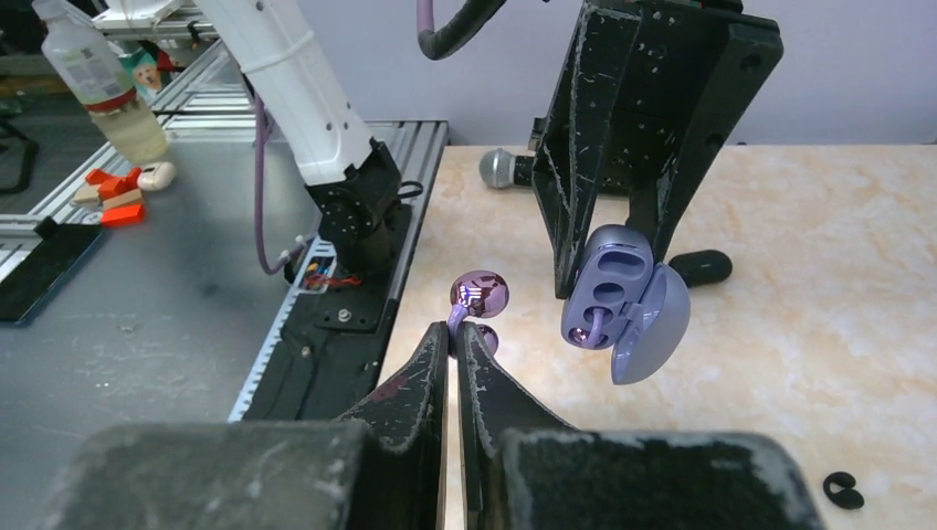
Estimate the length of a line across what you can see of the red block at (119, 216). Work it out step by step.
Real size ≈ 5.8 cm
Edges: (101, 219), (145, 212)
Size in pixels = √((145 - 101)² + (219 - 212)²) = 45 px
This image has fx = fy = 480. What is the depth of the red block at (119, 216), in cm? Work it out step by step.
Depth = focal length × real size / size in pixels = 480 × 5.8 / 45 = 61.9 cm
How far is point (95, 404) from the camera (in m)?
0.467
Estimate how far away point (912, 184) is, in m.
0.575
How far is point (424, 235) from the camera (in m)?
0.597
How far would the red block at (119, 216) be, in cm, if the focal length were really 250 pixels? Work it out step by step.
Depth = focal length × real size / size in pixels = 250 × 5.8 / 45 = 32.2 cm
